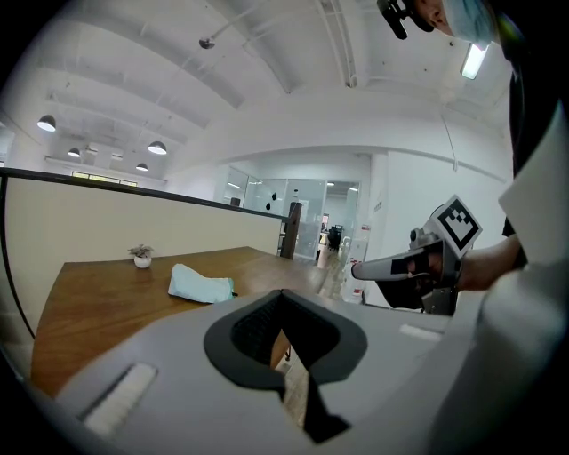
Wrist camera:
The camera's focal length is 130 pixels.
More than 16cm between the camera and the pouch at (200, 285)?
Yep.
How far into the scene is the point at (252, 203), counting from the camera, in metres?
Somewhere near 4.680m.
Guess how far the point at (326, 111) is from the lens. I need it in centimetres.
Estimated at 174.7cm.
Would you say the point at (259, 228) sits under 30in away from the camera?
Nope.
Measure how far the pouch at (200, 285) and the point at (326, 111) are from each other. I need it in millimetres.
2673mm or so.
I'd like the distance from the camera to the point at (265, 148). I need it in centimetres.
Close to 226.7cm.
